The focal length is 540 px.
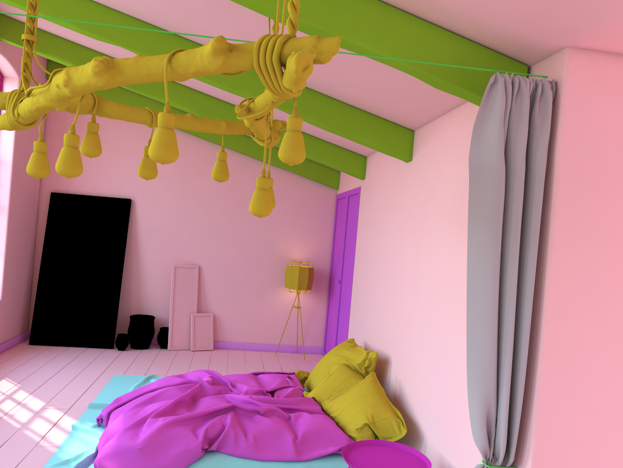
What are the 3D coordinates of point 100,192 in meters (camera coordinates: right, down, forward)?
(-3.19, -0.72, 8.17)

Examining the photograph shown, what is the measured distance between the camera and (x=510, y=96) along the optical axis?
2.73 m

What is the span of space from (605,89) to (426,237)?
1950 millimetres

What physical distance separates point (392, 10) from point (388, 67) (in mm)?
870

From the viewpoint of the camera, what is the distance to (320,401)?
16.1 feet

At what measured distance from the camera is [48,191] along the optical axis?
8.06m

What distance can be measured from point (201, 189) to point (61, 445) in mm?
4672

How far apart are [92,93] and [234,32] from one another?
1782 mm

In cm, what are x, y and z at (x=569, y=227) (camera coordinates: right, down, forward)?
(130, -6, 273)

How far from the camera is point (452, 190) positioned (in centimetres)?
400

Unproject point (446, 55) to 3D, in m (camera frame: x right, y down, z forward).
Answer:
(0.74, -1.01, 2.96)

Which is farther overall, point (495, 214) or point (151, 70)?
point (495, 214)

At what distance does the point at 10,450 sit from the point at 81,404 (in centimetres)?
116

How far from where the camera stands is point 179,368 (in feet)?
23.2

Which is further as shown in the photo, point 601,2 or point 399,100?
point 399,100

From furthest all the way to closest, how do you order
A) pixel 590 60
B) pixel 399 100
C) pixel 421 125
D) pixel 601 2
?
pixel 421 125 → pixel 399 100 → pixel 590 60 → pixel 601 2

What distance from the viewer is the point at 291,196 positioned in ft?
28.1

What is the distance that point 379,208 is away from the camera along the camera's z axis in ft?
19.7

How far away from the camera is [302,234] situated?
8607mm

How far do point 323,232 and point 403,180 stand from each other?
3533 mm

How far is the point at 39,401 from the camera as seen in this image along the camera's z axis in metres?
5.38

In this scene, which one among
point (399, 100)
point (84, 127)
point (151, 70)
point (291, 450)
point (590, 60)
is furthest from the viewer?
point (84, 127)
